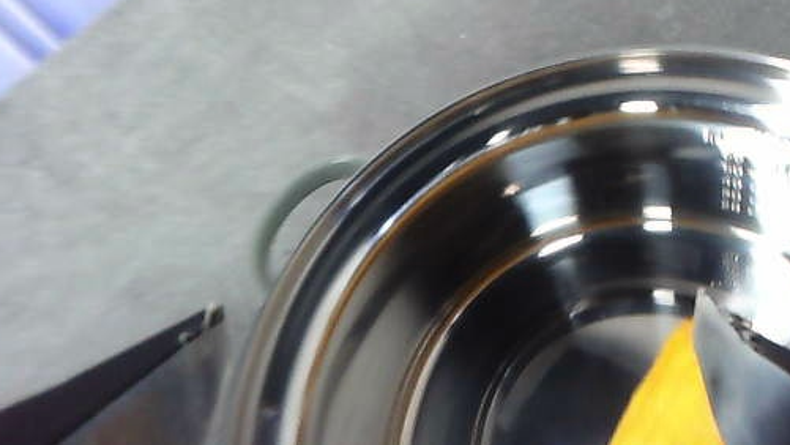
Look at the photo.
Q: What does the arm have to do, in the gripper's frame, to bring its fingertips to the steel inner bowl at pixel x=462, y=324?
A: Left: 0.1 centimetres / down: 9.1 centimetres / forward: 14.5 centimetres.
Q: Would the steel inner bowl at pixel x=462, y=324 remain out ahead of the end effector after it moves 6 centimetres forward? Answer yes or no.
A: Yes.
